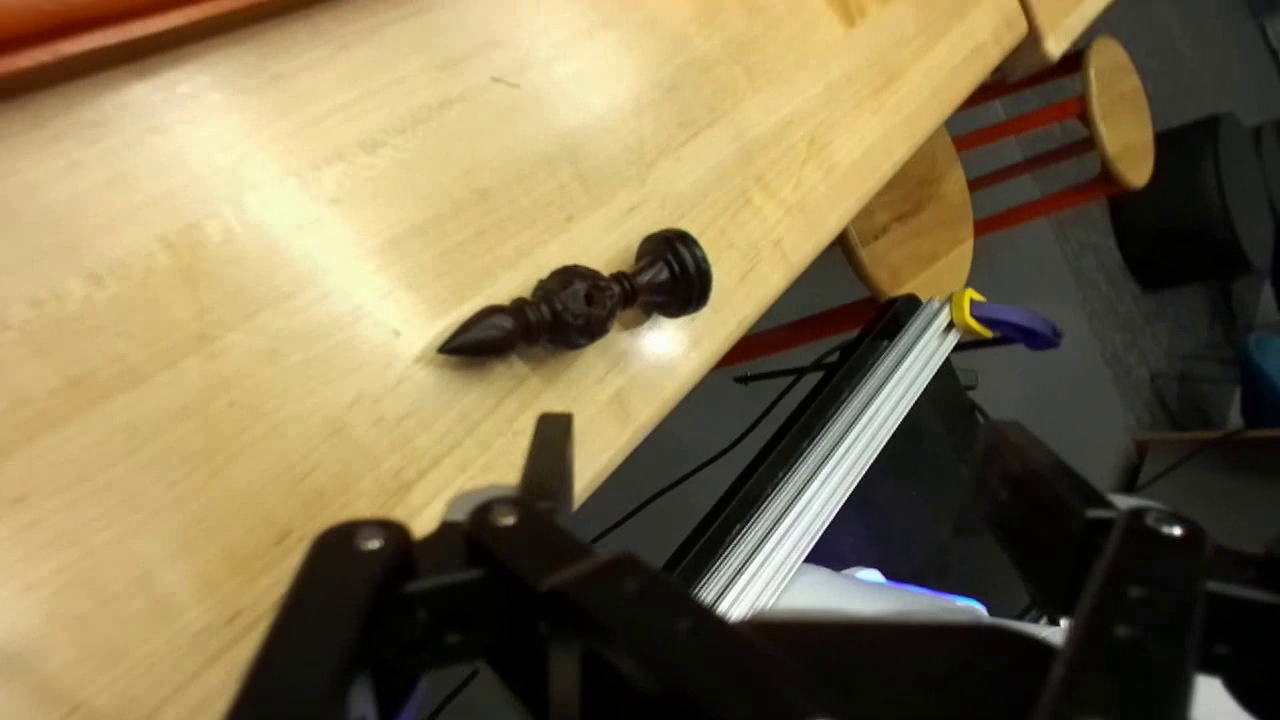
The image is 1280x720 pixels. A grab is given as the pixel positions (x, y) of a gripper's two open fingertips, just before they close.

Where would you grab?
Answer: [[538, 241], [582, 382]]

